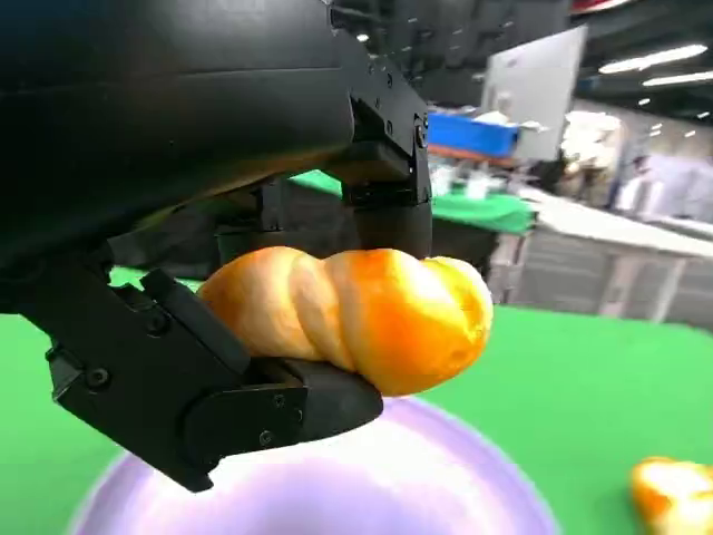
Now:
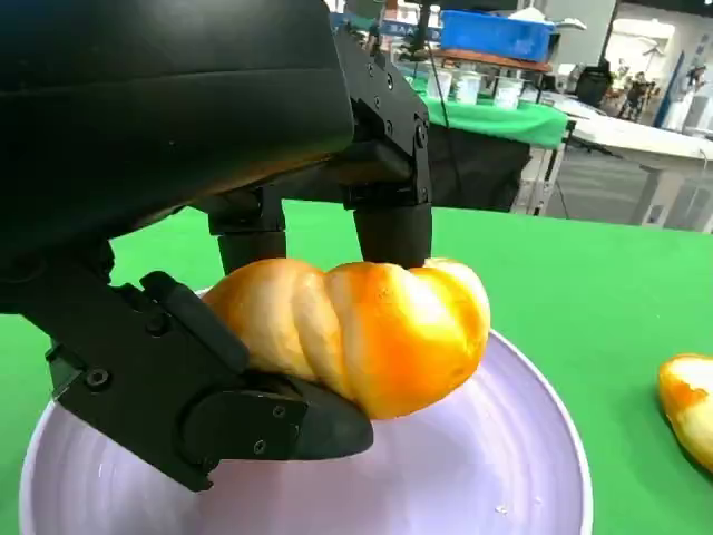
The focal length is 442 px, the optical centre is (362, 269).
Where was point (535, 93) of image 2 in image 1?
[501, 183]
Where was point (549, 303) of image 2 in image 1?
[526, 401]
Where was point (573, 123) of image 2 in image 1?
[537, 213]
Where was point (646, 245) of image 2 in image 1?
[609, 337]
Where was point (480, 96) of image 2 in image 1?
[453, 186]
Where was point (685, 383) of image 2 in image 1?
[655, 490]
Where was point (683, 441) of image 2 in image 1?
out of view
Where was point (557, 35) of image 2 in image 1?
[518, 133]
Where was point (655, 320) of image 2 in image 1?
[621, 417]
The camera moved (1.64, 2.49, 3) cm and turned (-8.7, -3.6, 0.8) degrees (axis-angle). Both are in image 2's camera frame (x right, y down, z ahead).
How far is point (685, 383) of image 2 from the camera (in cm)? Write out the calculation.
Match in image 1: (655, 490)
Lens distortion: small
Corrected for the turn = (655, 490) rotated by (8.7, 3.6, -0.8) degrees = (679, 415)
Shift in y = 415 − 383 = 32 px
Pixels from centre = 415 − 269 = 146 px
Depth = (focal length × move down − pixels from centre × move ahead) / shift = (442 × 2.49 − 146 × 3) / 32 = (1100.58 − 438) / 32 = 662.58 / 32 = 20.7 cm
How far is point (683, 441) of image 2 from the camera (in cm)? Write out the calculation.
Match in image 1: out of view, so can't triangulate
Depth ≈ 19.2 cm
